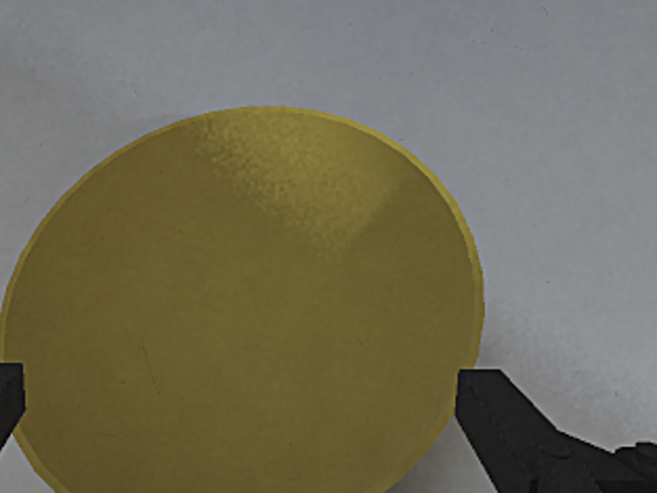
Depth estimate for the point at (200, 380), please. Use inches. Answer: The camera is 10.5 in from the point at (200, 380).
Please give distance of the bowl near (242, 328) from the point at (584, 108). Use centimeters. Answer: Close to 19.0 cm.
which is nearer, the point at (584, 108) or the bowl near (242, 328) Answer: The bowl near (242, 328), it seems.
